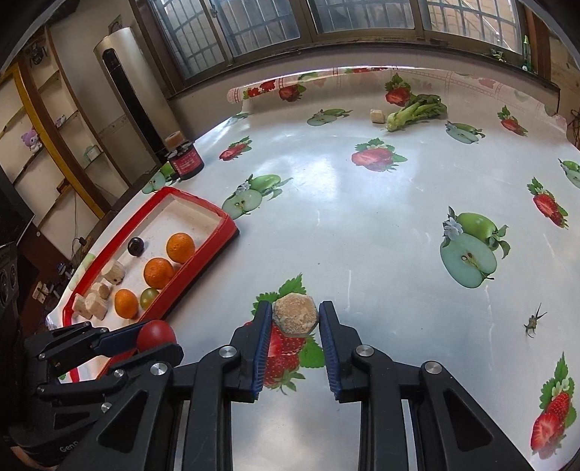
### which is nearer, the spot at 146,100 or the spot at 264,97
spot at 264,97

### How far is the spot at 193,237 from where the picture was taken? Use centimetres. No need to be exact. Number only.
27

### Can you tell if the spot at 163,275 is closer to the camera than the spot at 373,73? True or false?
true

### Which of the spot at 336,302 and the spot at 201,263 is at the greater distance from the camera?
spot at 201,263

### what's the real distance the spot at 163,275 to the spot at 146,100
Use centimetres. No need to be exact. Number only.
191

